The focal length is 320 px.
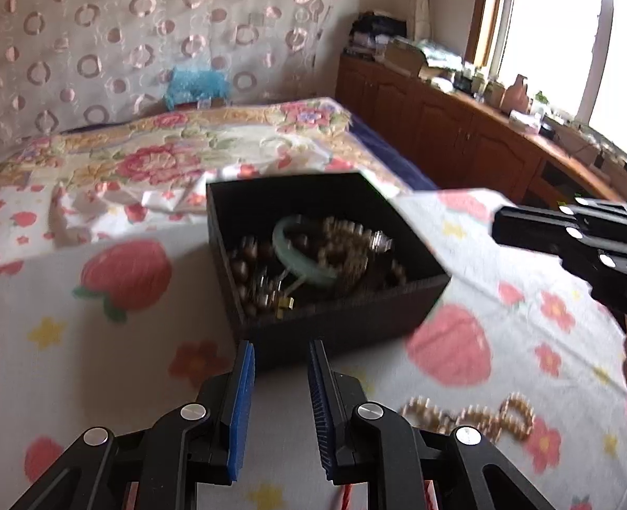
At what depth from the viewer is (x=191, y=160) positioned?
921 mm

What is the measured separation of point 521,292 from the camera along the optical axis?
10.79 inches

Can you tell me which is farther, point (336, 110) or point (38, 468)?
point (336, 110)

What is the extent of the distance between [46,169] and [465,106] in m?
1.71

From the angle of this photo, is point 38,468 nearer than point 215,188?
Yes

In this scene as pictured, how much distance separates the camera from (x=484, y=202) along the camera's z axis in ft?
1.30

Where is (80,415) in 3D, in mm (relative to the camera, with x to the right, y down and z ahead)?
(-132, 92, 132)

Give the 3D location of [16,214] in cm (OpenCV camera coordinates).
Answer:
(-75.4, -11.8, 55.8)

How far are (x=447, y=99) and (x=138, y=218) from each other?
143.9cm

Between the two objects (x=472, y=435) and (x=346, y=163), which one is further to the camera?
(x=346, y=163)

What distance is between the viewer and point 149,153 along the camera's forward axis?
933mm

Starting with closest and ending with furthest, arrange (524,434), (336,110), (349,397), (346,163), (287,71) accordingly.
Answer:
(349,397), (524,434), (346,163), (336,110), (287,71)

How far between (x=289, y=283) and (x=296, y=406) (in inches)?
3.16

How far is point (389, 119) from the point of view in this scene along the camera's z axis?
174.8cm

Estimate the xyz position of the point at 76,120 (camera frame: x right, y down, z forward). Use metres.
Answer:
(-1.376, -0.829, 1.410)

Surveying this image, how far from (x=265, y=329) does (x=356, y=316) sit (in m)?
0.05

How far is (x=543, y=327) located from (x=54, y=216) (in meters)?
0.96

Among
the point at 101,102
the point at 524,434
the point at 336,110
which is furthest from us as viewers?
the point at 101,102

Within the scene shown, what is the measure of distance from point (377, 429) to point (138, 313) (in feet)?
0.60

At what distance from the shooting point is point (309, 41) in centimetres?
176.4

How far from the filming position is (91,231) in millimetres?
544

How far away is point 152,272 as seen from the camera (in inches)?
8.70

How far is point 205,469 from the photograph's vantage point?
0.06 metres
